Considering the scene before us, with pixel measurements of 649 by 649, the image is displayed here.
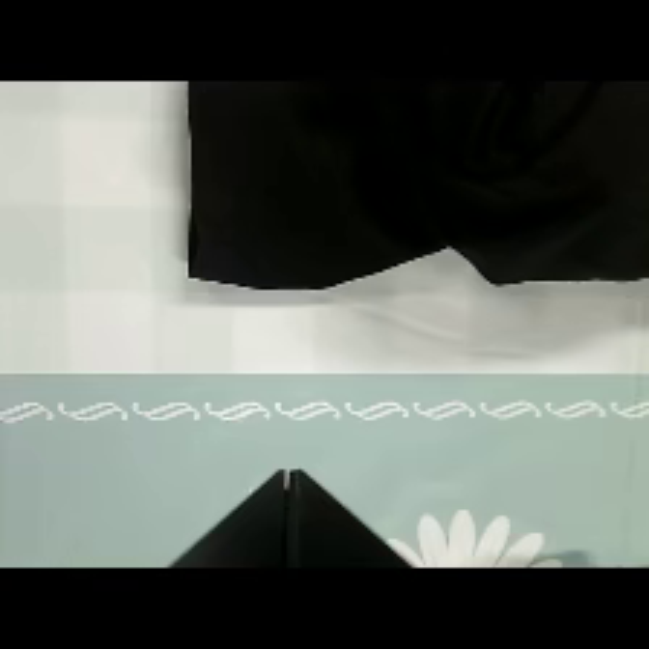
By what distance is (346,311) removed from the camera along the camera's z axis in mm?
350

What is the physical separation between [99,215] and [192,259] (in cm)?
5.0

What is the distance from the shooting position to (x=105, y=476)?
35.1 centimetres

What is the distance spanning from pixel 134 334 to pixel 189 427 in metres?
0.057

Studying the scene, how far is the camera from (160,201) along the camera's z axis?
332mm

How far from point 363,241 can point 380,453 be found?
116mm

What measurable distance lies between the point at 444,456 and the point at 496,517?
4.9 centimetres

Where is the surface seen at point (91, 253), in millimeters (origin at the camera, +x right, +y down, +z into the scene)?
(-95, -54, 332)

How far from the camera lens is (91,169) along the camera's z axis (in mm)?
327

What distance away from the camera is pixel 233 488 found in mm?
359

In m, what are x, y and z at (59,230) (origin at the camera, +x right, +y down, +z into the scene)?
(-0.110, -0.065, 0.329)

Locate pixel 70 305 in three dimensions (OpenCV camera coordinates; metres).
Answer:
(-0.106, -0.028, 0.335)

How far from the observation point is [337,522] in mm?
152

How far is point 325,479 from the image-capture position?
36.4cm

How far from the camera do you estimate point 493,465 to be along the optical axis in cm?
37.4

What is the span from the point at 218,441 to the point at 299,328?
2.92 inches

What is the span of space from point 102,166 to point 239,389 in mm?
131

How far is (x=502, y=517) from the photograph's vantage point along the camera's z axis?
379mm
